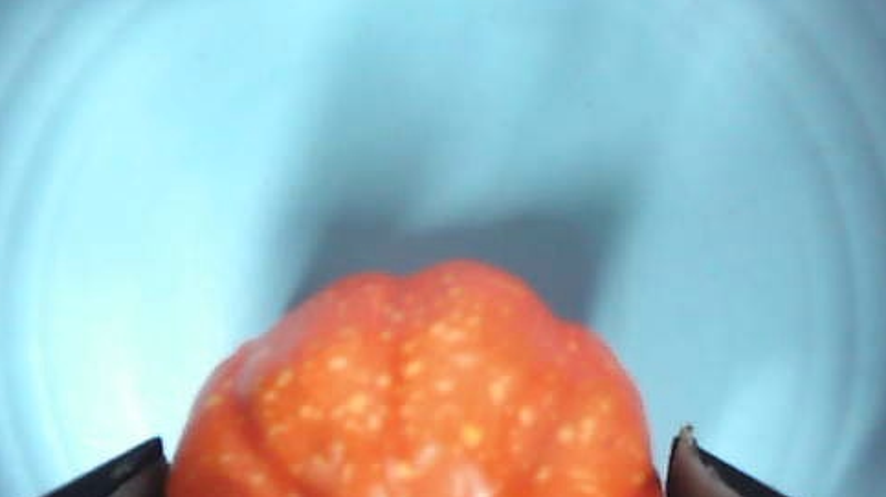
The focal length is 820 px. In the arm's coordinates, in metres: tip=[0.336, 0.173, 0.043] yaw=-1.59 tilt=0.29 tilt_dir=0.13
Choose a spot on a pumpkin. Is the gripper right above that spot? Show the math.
Pumpkin: pixel (415, 485)
Where the gripper would land: (419, 459)
Error right in the picture ≈ 0.000 m
Error up in the picture ≈ 0.004 m
Picture right, in the arm's axes = (cos(yaw), sin(yaw)) = (cos(-1.59), sin(-1.59)) = (-0.019, -1.000)
Picture up, in the arm's axes = (-sin(yaw), cos(yaw)) = (1.000, -0.019)
Move = error right * picture right + error up * picture up = 0.000 * (-0.019, -1.000) + 0.004 * (1.000, -0.019) = (0.004, 0.000) m
Goal = tip + move = (0.336, 0.173) + (0.004, 0.000) = (0.340, 0.173) m
Distance to move = sqrt(0.004^2 + 0.000^2) = 0.004 m
Lined up (within 0.02 m)? 0.004 < 0.02, so yes
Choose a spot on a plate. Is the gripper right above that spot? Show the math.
Plate: pixel (94, 138)
Where the gripper would land: (419, 459)
Error right in the picture ≈ -0.062 m
Error up in the picture ≈ 0.053 m
Picture right, in the arm's axes = (cos(yaw), sin(yaw)) = (cos(-1.59), sin(-1.59)) = (-0.019, -1.000)
Picture up, in the arm's axes = (-sin(yaw), cos(yaw)) = (1.000, -0.019)
Move = error right * picture right + error up * picture up = -0.062 * (-0.019, -1.000) + 0.053 * (1.000, -0.019) = (0.054, 0.061) m
Goal = tip + move = (0.336, 0.173) + (0.054, 0.061) = (0.390, 0.234) m
Distance to move = sqrt(0.054^2 + 0.061^2) = 0.081 m
Lined up (within 0.02 m)? 0.081 >= 0.02, so no
